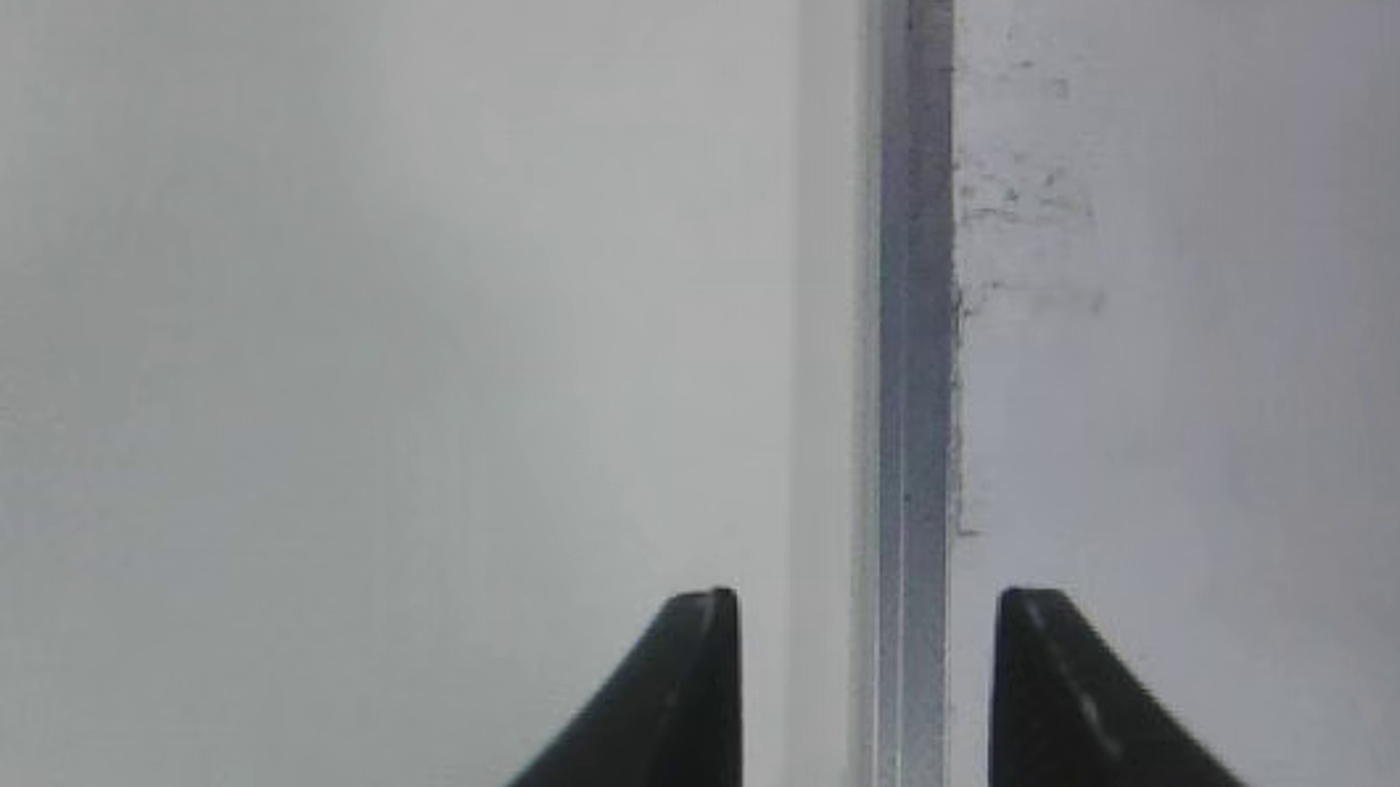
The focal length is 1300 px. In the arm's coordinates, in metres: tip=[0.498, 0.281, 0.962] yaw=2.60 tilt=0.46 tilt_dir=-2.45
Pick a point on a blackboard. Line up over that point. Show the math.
Blackboard: at (1269, 413)
Going straight down, the gripper lands at: (735, 555)
Error right in the image: about 0.118 m
Error up in the image: about 0.033 m
Image right, in the arm's axes = (cos(yaw), sin(yaw)) = (cos(2.60), sin(2.60)) = (-0.857, 0.516)
Image up, in the arm's axes = (-sin(yaw), cos(yaw)) = (-0.516, -0.857)
Move = error right * image right + error up * image up = 0.118 * (-0.857, 0.516) + 0.033 * (-0.516, -0.857) = (-0.118, 0.033) m
New position = tip + move = (0.498, 0.281) + (-0.118, 0.033) = (0.380, 0.314) m
Distance to move = sqrt((-0.118)^2 + 0.033^2) = 0.123 m
Already lined up (within 0.02 m)? 0.123 >= 0.02, so no
